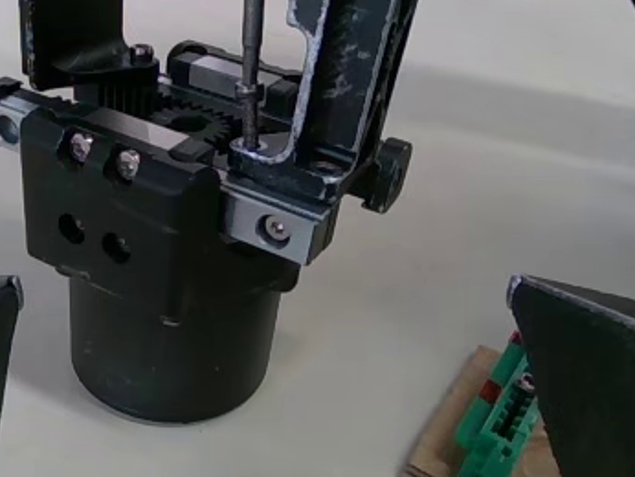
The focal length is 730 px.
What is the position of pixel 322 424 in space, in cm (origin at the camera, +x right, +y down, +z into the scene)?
(0.1, 4.1, 16.2)

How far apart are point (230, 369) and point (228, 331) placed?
1.2 centimetres

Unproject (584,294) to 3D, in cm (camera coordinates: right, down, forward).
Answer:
(3.3, 0.7, 9.5)

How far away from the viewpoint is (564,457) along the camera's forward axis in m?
0.092

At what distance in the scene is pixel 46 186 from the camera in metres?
0.120

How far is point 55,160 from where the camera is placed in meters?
0.117

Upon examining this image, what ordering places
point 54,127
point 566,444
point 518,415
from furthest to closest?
point 518,415 → point 54,127 → point 566,444

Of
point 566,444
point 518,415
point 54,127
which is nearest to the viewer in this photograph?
point 566,444

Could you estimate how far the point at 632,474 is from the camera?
0.258 feet

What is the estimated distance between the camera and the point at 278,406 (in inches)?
6.45

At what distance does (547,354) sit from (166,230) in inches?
2.28

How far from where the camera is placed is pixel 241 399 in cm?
16.0

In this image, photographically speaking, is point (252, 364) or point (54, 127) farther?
point (252, 364)

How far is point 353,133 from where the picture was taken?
11.8 centimetres

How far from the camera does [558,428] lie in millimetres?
94

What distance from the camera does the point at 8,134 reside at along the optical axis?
0.136 m

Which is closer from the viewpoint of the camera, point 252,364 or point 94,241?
point 94,241

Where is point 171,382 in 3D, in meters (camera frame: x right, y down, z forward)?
(-0.030, 0.029, 0.144)

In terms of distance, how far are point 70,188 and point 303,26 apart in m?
0.046

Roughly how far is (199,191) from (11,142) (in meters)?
0.050

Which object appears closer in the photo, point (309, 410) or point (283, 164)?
point (283, 164)

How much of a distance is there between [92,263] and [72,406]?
0.148 feet

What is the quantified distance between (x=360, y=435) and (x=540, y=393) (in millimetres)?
69
